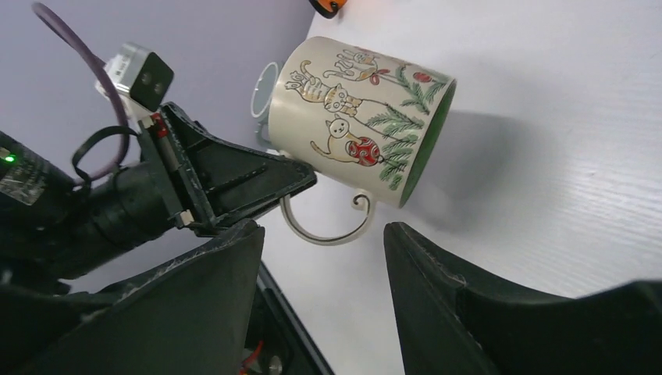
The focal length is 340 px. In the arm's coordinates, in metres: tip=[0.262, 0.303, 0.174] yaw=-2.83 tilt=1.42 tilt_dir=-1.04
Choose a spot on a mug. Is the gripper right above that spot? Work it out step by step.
Mug: at (359, 105)
Where the gripper would land: (519, 268)
Error right in the image ~ -0.010 m
Error up in the image ~ 0.087 m
Image right, in the arm's axes = (cos(yaw), sin(yaw)) = (cos(-2.83), sin(-2.83)) = (-0.952, -0.307)
Image up, in the arm's axes = (-sin(yaw), cos(yaw)) = (0.307, -0.952)
Move = error right * image right + error up * image up = -0.010 * (-0.952, -0.307) + 0.087 * (0.307, -0.952) = (0.036, -0.080) m
New position = tip + move = (0.262, 0.303) + (0.036, -0.080) = (0.298, 0.223) m
Length of the move = sqrt(0.036**2 + (-0.080)**2) = 0.088 m
Lined up (within 0.02 m)? 0.088 >= 0.02, so no
